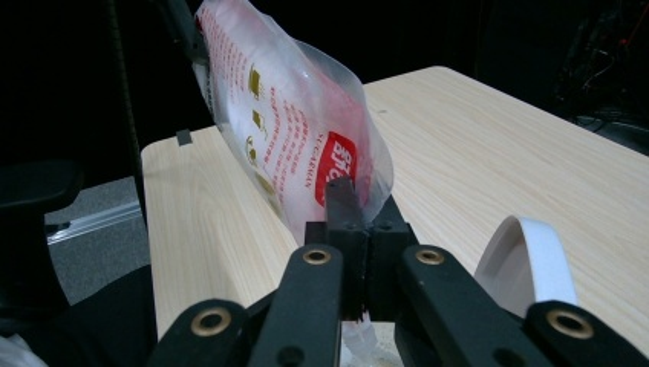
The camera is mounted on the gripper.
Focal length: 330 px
the point at (594, 60) camera range (cm): 149.1
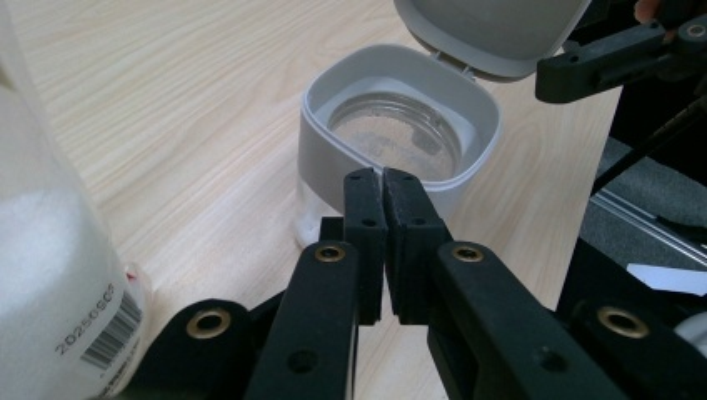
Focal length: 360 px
the point at (122, 184) camera range (cm): 22.3
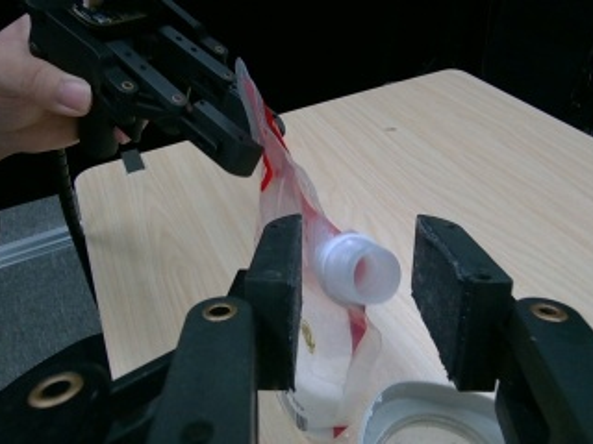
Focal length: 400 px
the point at (2, 213) camera range (cm): 131.7
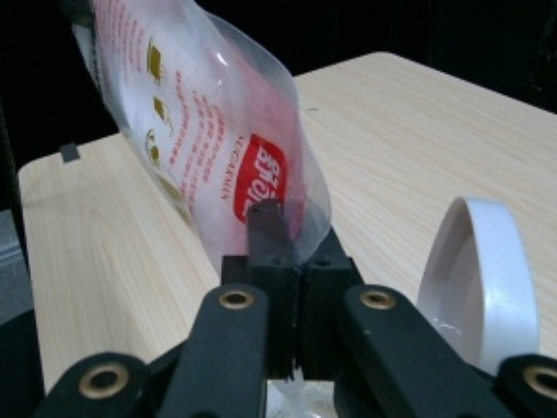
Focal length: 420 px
the point at (464, 313) camera range (cm): 15.8
